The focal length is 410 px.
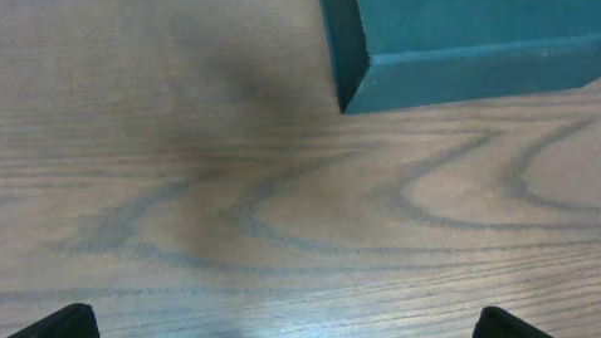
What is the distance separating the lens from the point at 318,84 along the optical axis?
318 millimetres

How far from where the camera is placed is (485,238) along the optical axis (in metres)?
0.302

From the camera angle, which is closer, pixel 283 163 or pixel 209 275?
pixel 209 275

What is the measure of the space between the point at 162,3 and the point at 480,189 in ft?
0.932

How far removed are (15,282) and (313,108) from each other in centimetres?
23.9

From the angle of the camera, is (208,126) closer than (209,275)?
No

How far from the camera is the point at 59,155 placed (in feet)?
0.927

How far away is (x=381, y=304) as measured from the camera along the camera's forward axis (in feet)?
0.926

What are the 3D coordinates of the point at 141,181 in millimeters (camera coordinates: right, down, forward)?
(-113, 9, 285)

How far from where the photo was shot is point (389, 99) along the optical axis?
296 mm

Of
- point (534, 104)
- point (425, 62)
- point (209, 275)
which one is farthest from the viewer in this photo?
point (534, 104)

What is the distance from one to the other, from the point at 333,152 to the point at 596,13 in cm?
18.3

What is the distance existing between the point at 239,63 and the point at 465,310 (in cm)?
24.5

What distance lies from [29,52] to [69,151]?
0.086 meters

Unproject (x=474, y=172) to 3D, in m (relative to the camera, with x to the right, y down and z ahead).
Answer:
(0.131, 0.003, 0.313)

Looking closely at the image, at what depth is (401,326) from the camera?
0.919 feet

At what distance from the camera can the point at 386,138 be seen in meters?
0.312

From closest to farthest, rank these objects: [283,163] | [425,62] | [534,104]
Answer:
[425,62] → [283,163] → [534,104]

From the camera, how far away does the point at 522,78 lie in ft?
0.984

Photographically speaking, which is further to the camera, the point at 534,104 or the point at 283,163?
the point at 534,104

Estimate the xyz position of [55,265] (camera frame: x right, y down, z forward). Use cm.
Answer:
(-16.5, 6.5, 26.5)

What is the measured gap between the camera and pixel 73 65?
0.300 m

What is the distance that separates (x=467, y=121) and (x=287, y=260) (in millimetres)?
176
